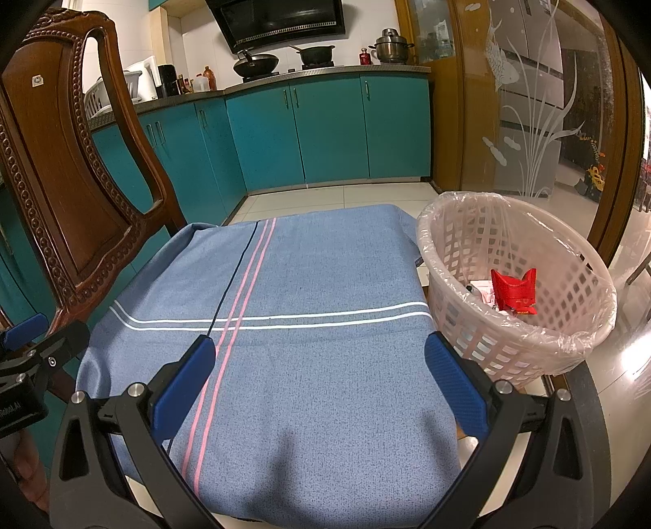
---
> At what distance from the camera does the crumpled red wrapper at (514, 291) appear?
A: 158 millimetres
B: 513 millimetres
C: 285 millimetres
C
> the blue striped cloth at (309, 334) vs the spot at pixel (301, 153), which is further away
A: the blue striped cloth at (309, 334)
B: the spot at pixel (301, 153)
B
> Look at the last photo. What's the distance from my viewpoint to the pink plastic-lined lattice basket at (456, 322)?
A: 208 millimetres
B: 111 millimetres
A
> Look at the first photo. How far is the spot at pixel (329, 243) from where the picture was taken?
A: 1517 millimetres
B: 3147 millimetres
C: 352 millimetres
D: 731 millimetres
C
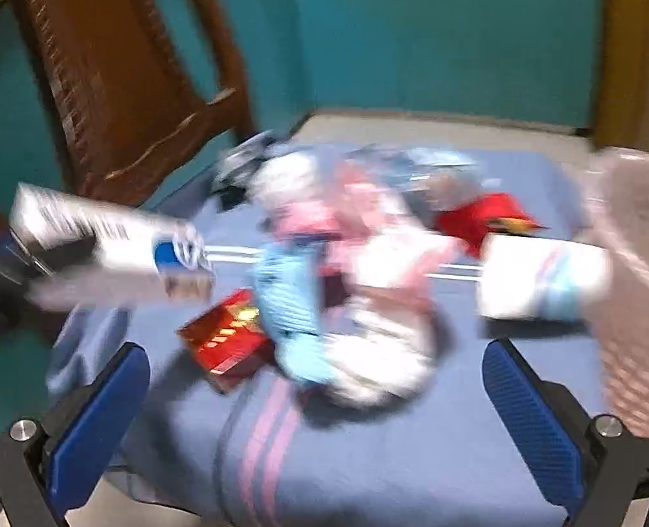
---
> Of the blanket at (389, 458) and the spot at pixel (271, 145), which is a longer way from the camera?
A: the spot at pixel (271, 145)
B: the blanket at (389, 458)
A
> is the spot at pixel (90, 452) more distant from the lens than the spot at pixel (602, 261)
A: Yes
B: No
B
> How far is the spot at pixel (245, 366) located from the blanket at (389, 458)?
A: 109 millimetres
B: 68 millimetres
A
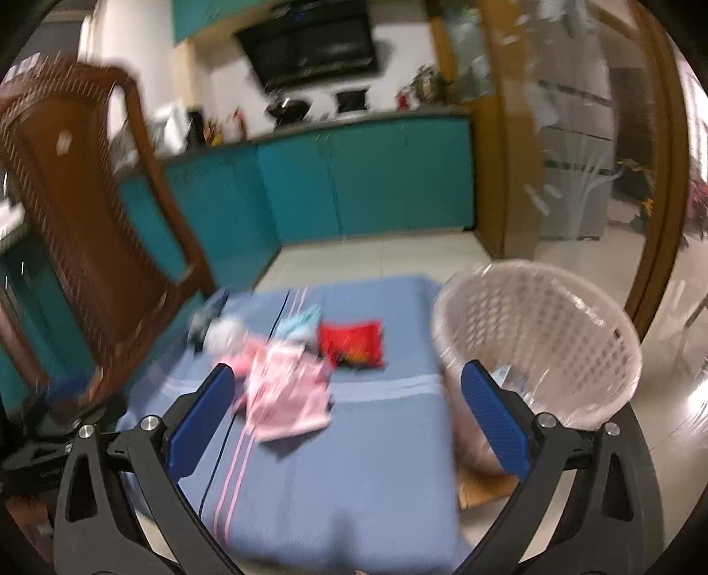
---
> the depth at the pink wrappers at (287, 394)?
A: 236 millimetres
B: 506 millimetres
A
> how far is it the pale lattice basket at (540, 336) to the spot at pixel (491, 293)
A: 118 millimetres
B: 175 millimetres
A
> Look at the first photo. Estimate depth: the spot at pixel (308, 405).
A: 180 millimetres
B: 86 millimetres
A
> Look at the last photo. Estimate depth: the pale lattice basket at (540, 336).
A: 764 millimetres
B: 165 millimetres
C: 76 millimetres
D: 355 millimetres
D
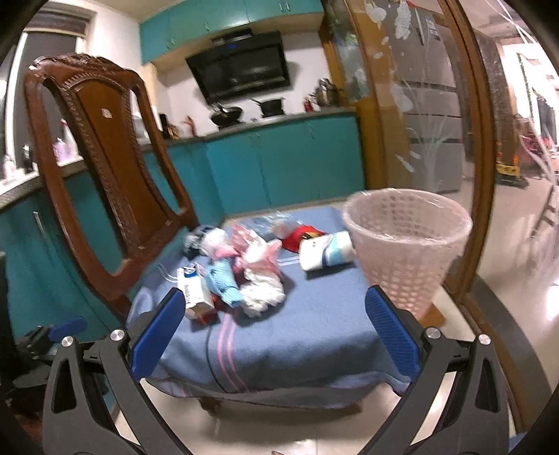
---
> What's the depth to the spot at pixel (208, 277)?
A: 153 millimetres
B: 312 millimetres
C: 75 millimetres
B
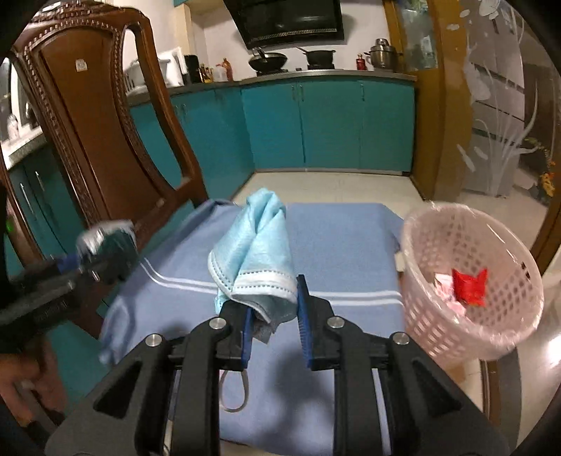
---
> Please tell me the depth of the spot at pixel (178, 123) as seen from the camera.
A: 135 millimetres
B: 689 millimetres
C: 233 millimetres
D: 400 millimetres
D
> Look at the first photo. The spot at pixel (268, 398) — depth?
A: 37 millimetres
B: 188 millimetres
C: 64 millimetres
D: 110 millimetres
B
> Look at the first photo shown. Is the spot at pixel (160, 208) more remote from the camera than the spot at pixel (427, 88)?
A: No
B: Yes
A
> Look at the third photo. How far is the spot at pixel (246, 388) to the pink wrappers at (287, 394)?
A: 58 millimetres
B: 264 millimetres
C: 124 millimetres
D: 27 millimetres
A
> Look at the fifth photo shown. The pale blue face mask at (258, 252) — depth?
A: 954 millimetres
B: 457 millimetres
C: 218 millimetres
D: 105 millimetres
D
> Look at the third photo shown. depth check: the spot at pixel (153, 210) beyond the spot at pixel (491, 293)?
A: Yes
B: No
A
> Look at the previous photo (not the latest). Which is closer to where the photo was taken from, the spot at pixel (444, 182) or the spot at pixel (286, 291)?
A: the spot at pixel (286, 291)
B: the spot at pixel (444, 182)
A
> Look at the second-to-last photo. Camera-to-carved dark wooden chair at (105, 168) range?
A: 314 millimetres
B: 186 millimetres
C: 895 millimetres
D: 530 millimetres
A
